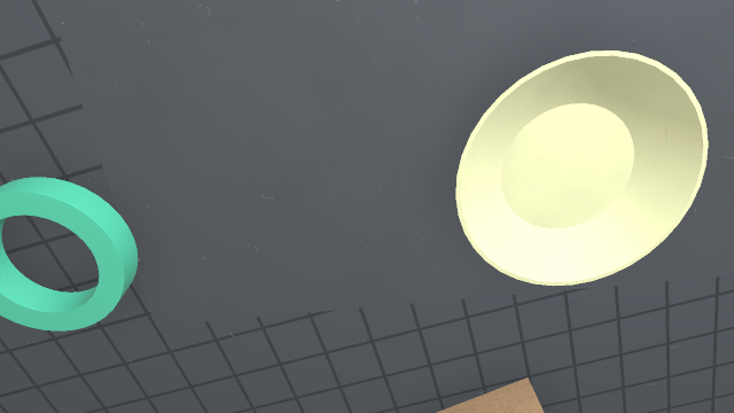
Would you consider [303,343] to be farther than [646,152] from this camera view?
Yes

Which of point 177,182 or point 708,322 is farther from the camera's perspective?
point 708,322

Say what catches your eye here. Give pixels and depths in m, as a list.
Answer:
- plate (582,168): 0.331 m

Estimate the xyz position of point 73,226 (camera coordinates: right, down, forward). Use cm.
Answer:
(-18.9, 1.3, 31.2)

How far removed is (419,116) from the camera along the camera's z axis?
0.32 meters

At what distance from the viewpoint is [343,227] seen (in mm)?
348

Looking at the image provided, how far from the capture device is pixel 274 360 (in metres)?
0.40

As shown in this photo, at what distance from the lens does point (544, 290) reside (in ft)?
1.24

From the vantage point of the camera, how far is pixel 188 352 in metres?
0.39

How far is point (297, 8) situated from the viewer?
285mm

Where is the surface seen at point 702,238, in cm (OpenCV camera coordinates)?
(25.2, 2.4, 36.4)

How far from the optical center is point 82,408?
412mm

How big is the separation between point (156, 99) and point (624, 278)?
362 mm

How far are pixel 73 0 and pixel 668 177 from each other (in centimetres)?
38.6

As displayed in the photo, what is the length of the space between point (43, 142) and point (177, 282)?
12.9 cm

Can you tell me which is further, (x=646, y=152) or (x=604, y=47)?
(x=646, y=152)

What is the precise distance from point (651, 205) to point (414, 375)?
0.23 m

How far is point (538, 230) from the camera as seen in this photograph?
0.35m
